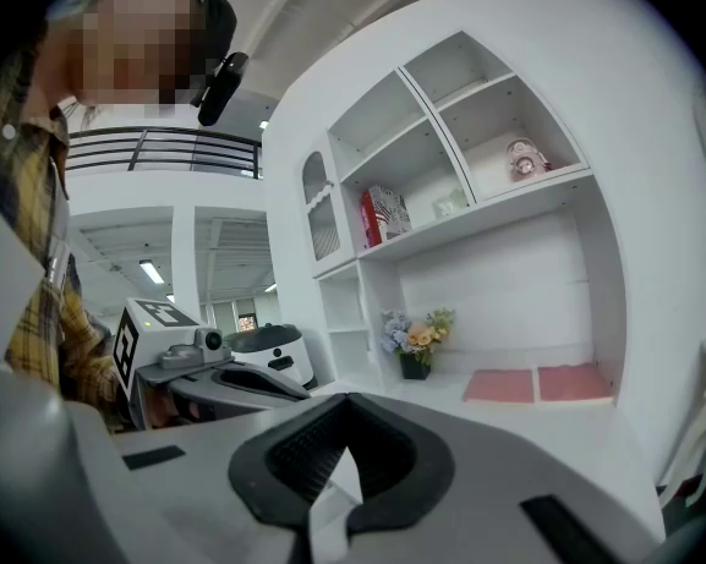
**Is the separation between the surface at [427, 251] and the camera under 1.1 metres? True or false?**
true

**depth from camera for the surface at [208, 248]
Measure in m. No need to be exact.**
approximately 2.43 metres

**For this image, is the surface at [284, 371] less than 2 metres away from the camera? True or false?**
true

**Which is more close to camera, the surface at [494, 159] or the surface at [317, 334]?**
the surface at [494, 159]

**More than 0.96 metres between the camera and the surface at [337, 146]? True or false?**
false

**For this image, is the surface at [213, 352] less than 0.22 metres away from the camera? True or false?**
true

